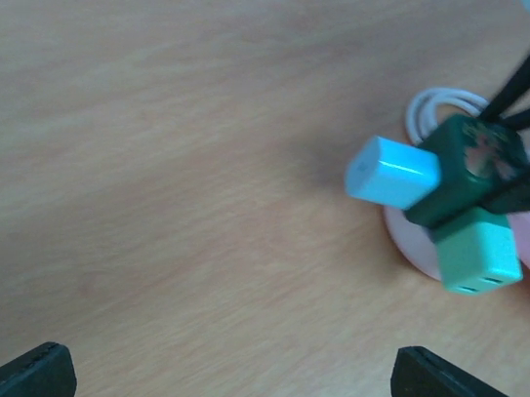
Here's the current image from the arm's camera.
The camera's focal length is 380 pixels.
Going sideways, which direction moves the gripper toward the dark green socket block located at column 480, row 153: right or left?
Right.
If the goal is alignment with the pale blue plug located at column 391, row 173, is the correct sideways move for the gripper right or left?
Right.
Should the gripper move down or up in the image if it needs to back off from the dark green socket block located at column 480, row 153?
Down.
